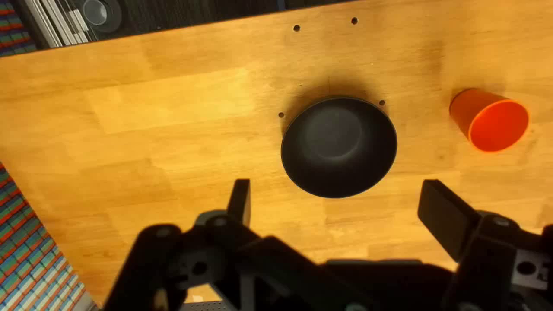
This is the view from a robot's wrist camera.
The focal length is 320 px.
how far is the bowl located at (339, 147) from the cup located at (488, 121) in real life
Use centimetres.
roughly 22.8 cm

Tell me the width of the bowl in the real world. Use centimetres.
roughly 17.2 cm

